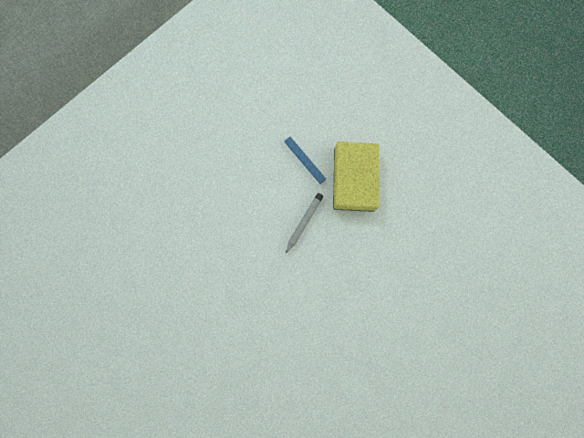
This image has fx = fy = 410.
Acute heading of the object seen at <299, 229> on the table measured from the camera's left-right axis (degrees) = 59
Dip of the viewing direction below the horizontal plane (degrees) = 79
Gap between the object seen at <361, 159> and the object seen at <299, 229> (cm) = 1.5
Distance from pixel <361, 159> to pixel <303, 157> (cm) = 8.9
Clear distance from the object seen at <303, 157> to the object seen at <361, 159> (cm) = 1.2
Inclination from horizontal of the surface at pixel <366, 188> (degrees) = 0
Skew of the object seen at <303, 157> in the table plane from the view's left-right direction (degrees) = 51
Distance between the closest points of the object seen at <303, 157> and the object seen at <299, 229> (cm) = 1.5
